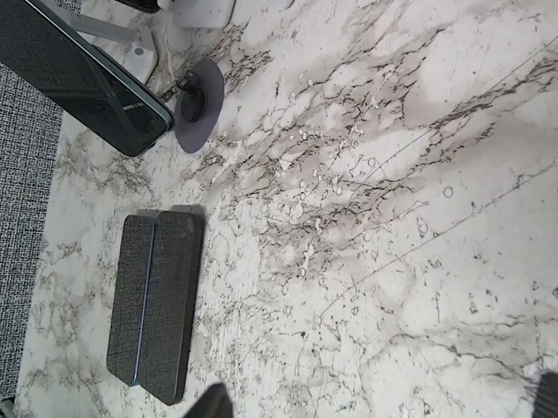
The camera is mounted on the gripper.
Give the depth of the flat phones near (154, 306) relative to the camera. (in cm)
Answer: 39.7
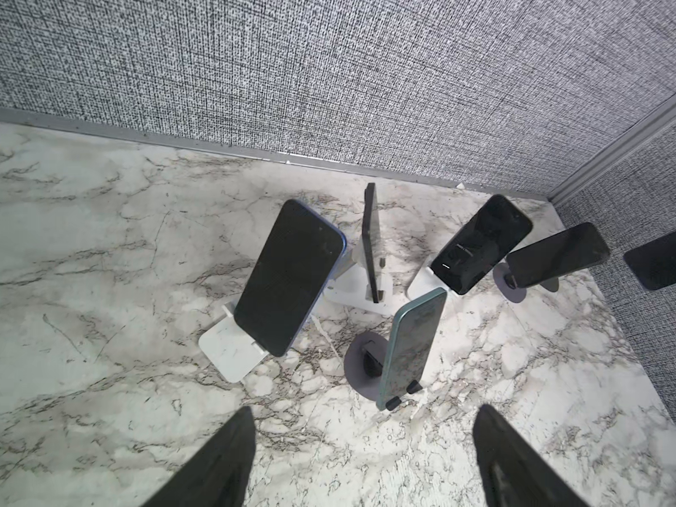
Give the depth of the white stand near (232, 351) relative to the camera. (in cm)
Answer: 34.0
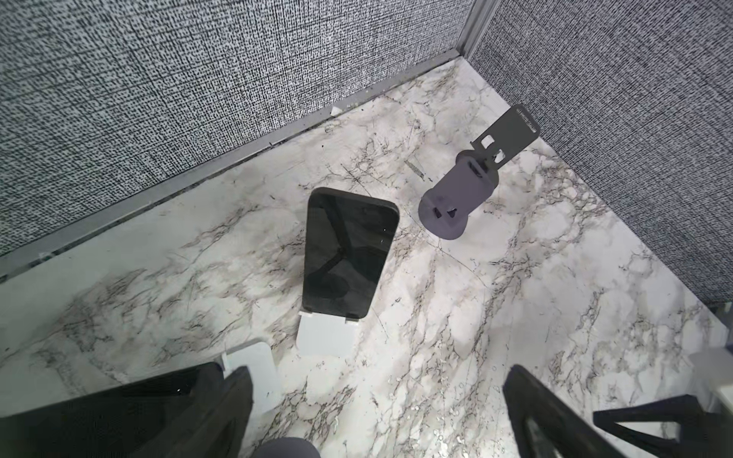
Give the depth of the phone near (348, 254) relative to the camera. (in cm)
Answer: 22.4
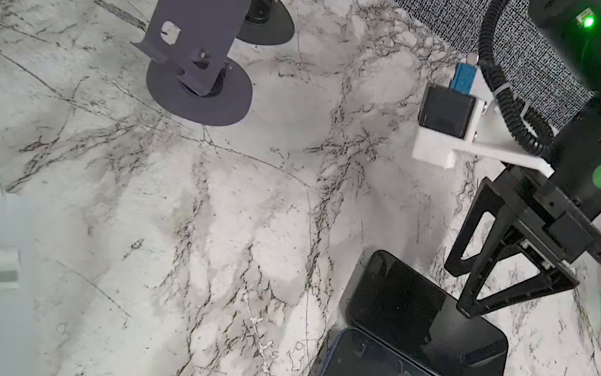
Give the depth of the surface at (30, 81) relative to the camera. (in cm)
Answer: 36.8
